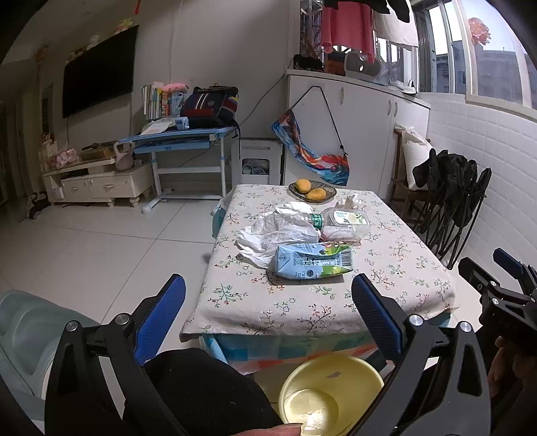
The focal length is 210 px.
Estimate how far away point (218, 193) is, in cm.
164.6
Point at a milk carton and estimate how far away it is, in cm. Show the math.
Position in the image: (313, 261)
Endpoints: (313, 243), (314, 279)
Size in pixels = sqrt((314 - 313)^2 + (279 - 243)^2) = 36 px
Physical size: about 6.0 cm
Depth = focal length * physical size / size in pixels = 210 * 6.0 / 36 = 35.0 cm
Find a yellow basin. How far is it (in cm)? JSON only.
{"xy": [335, 372], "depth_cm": 37.6}
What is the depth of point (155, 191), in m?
1.56
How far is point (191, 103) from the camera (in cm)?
106.9
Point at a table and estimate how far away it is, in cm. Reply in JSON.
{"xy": [385, 268], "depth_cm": 35.1}
